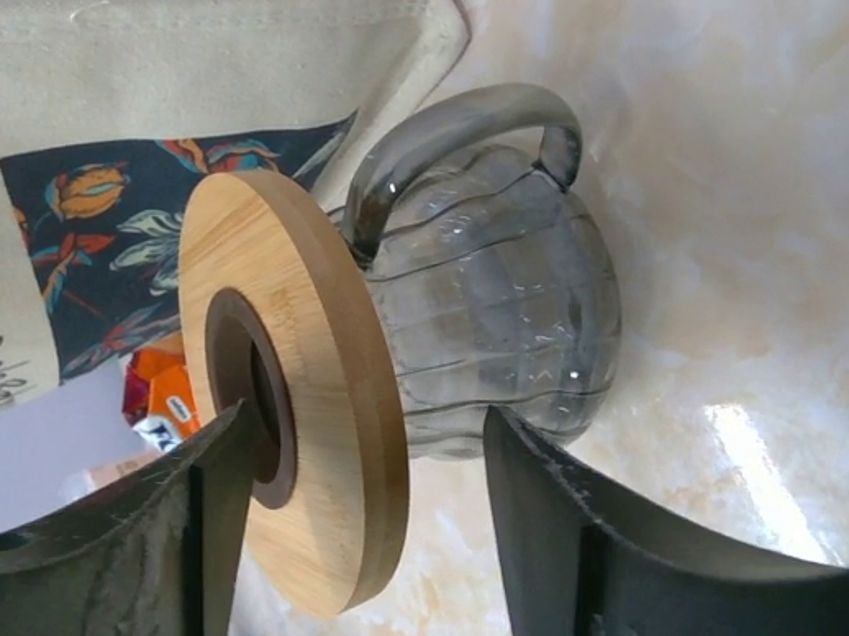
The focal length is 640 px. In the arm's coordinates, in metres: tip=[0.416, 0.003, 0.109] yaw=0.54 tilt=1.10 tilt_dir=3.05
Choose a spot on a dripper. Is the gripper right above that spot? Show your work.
Dripper: pixel (374, 408)
Spot straight below the gripper: (530, 375)
Error right in the picture ≈ 0.019 m (measured in the arm's xy plane; from this camera angle, the point appears left of the landing spot)
Error up in the picture ≈ 0.013 m (measured in the arm's xy plane; from this camera angle, the point appears below the landing spot)
Picture right, in the arm's axes = (cos(yaw), sin(yaw)) = (cos(0.54), sin(0.54)) = (0.858, 0.514)
Picture up, in the arm's axes = (-sin(yaw), cos(yaw)) = (-0.514, 0.858)
Move = error right × picture right + error up × picture up = 0.019 × (0.858, 0.514) + 0.013 × (-0.514, 0.858) = (0.010, 0.021) m
Target = tip + move = (0.416, 0.003) + (0.010, 0.021) = (0.426, 0.024) m
Distance to move = √(0.010² + 0.021²) = 0.023 m
Lined up (within 0.02 m)? 0.023 ≥ 0.02, so no
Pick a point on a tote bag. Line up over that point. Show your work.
Tote bag: pixel (59, 146)
Spot straight below the gripper: (530, 375)
Error right in the picture ≈ -0.125 m
Error up in the picture ≈ 0.056 m
Picture right, in the arm's axes = (cos(yaw), sin(yaw)) = (cos(0.54), sin(0.54)) = (0.858, 0.514)
Picture up, in the arm's axes = (-sin(yaw), cos(yaw)) = (-0.514, 0.858)
Move = error right × picture right + error up × picture up = -0.125 × (0.858, 0.514) + 0.056 × (-0.514, 0.858) = (-0.136, -0.016) m
Target = tip + move = (0.416, 0.003) + (-0.136, -0.016) = (0.280, -0.013) m
Distance to move = √((-0.136)² + (-0.016)²) = 0.137 m
Lined up to begin with (within 0.02 m)? 0.137 ≥ 0.02, so no
